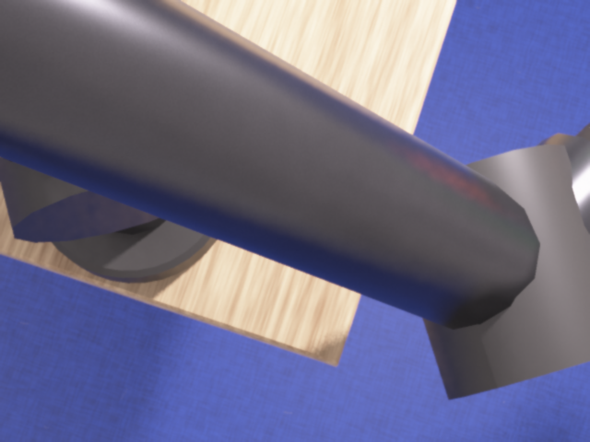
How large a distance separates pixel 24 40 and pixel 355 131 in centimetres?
14.2

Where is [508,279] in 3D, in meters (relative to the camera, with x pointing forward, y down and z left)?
(0.459, 0.026, -0.096)

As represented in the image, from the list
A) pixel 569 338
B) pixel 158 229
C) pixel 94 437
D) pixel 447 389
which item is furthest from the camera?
pixel 94 437

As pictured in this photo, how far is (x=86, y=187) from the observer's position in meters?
0.340

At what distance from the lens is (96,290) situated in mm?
1474

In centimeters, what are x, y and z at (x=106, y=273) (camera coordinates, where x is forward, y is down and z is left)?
(62.0, 3.2, 11.5)

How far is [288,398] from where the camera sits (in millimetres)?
1449

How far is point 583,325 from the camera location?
1.537ft

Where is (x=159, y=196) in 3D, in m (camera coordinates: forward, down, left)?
(0.344, -0.008, 0.046)

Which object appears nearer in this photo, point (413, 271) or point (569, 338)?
point (413, 271)

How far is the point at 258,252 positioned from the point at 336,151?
5.2cm

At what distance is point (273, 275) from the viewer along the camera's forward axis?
653 millimetres

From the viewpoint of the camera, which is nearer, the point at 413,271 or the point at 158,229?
the point at 413,271

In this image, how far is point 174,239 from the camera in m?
0.621

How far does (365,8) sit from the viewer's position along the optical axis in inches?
27.05

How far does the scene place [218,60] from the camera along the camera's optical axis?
0.338 meters

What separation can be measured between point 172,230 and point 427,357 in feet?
2.958

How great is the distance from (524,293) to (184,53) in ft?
0.719

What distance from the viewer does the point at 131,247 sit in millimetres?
620

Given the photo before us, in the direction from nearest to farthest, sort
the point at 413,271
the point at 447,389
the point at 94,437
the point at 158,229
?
the point at 413,271 < the point at 447,389 < the point at 158,229 < the point at 94,437

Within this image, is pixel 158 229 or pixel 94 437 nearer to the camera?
pixel 158 229

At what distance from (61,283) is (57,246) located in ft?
2.883

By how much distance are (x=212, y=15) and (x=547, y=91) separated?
0.960 metres
